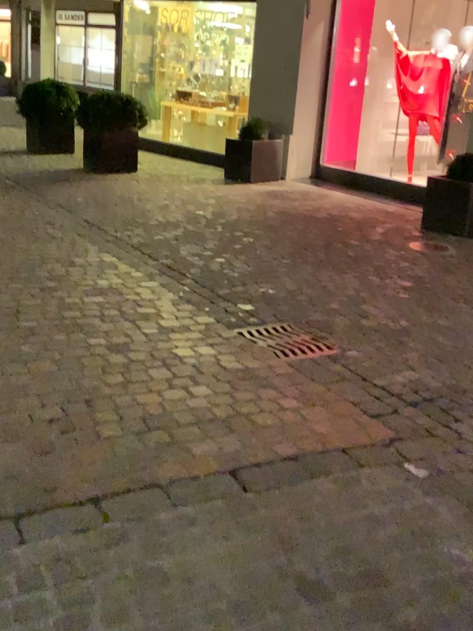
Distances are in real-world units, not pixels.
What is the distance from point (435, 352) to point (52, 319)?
6.59 ft

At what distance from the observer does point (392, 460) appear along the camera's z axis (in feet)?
9.33

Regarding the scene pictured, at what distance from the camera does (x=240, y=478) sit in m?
2.63

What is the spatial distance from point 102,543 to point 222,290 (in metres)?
2.77

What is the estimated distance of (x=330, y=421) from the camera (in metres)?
3.15

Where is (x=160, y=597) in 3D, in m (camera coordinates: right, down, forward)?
(-0.19, 0.71, 2.02)

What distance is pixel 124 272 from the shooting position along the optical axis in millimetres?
5011

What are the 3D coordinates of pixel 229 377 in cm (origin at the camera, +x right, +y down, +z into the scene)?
(-3, 28, 351)

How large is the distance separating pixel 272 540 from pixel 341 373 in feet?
4.84

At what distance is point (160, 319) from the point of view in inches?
166

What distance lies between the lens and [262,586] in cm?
209

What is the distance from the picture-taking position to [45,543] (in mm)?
2208

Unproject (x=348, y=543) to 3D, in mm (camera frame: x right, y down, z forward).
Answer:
(332, 671, 2306)

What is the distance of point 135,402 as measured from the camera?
313 centimetres

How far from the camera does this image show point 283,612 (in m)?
1.99
